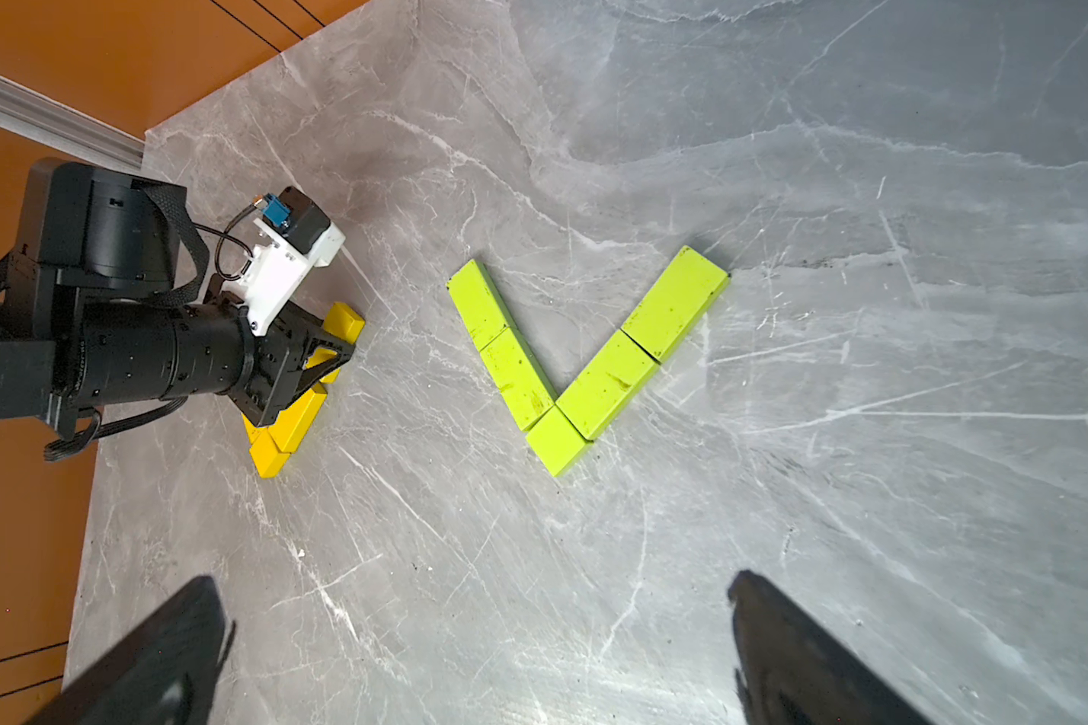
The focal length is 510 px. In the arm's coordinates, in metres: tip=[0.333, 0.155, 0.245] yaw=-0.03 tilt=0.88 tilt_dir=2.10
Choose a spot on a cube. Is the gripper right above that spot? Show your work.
Cube: at (516, 372)
Going straight down, the gripper lands at: (703, 507)
Offset right in the picture ~ -0.108 m
Offset up in the picture ~ 0.076 m
Picture right, in the arm's axes = (cos(yaw), sin(yaw)) = (cos(-0.03), sin(-0.03)) = (1.000, -0.030)
Picture up, in the arm's axes = (-sin(yaw), cos(yaw)) = (0.030, 1.000)
Move = offset right * picture right + offset up * picture up = -0.108 * (1.000, -0.030) + 0.076 * (0.030, 1.000) = (-0.106, 0.079) m
Target = tip + move = (0.333, 0.155) + (-0.106, 0.079) = (0.227, 0.234) m
Distance to move = sqrt((-0.106)**2 + 0.079**2) = 0.132 m
Lined up (within 0.02 m)? 0.132 >= 0.02, so no
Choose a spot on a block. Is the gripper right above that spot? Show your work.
Block: at (693, 279)
Going straight down, the gripper lands at: (703, 507)
Offset right in the picture ~ 0.008 m
Offset up in the picture ~ 0.118 m
Picture right, in the arm's axes = (cos(yaw), sin(yaw)) = (cos(-0.03), sin(-0.03)) = (1.000, -0.030)
Picture up, in the arm's axes = (-sin(yaw), cos(yaw)) = (0.030, 1.000)
Move = offset right * picture right + offset up * picture up = 0.008 * (1.000, -0.030) + 0.118 * (0.030, 1.000) = (0.012, 0.118) m
Target = tip + move = (0.333, 0.155) + (0.012, 0.118) = (0.345, 0.273) m
Distance to move = sqrt(0.012**2 + 0.118**2) = 0.119 m
Lined up (within 0.02 m)? 0.119 >= 0.02, so no
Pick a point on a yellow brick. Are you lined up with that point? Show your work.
Yellow brick: at (287, 439)
Going straight down, the gripper lands at: (703, 507)
Offset right in the picture ~ -0.340 m
Offset up in the picture ~ 0.035 m
Picture right, in the arm's axes = (cos(yaw), sin(yaw)) = (cos(-0.03), sin(-0.03)) = (1.000, -0.030)
Picture up, in the arm's axes = (-sin(yaw), cos(yaw)) = (0.030, 1.000)
Move = offset right * picture right + offset up * picture up = -0.340 * (1.000, -0.030) + 0.035 * (0.030, 1.000) = (-0.339, 0.045) m
Target = tip + move = (0.333, 0.155) + (-0.339, 0.045) = (-0.006, 0.200) m
Distance to move = sqrt((-0.339)**2 + 0.045**2) = 0.342 m
Lined up (within 0.02 m)? 0.342 >= 0.02, so no
